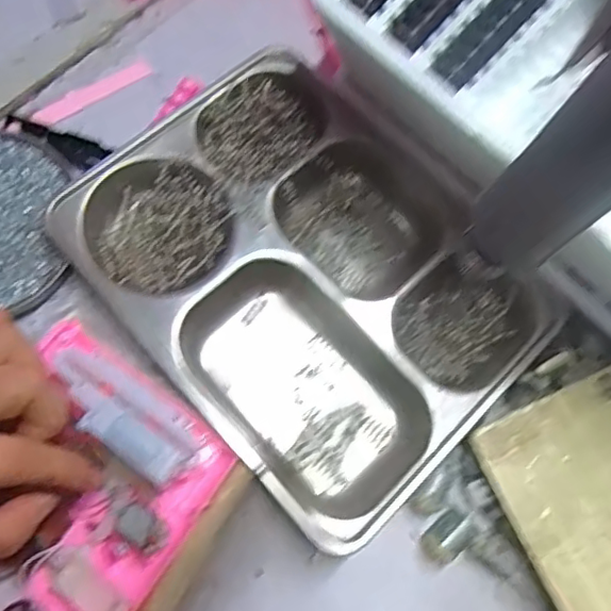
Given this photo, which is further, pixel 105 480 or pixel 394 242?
pixel 394 242

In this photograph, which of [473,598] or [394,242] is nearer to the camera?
[473,598]

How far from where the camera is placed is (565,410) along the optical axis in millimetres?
381

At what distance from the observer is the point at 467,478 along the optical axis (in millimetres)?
389

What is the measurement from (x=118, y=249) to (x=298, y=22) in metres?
0.295

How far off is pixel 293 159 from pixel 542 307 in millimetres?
192

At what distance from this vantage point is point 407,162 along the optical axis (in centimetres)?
42.8

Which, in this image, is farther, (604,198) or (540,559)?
(540,559)

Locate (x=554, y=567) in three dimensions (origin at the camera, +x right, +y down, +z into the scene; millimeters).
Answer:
(135, 142, 358)

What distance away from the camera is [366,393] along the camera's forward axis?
403mm

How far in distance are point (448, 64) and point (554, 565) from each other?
0.280 metres

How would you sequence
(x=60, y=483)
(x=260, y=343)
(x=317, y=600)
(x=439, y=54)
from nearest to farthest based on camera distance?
(x=60, y=483) < (x=439, y=54) < (x=317, y=600) < (x=260, y=343)

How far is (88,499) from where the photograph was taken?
340 millimetres

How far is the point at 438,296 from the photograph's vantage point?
1.351 feet

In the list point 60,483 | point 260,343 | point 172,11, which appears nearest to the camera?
point 60,483

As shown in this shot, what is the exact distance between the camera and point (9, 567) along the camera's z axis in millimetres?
326

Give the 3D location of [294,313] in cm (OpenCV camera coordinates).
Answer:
(-0.8, 0.5, 42.0)

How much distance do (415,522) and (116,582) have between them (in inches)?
7.00

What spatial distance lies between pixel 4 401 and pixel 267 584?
18.9cm

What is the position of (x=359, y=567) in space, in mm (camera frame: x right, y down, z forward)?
(31, 154, 380)

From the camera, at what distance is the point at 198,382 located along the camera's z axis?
37.6cm

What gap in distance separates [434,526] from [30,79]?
1.397 feet

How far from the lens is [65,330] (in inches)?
14.15
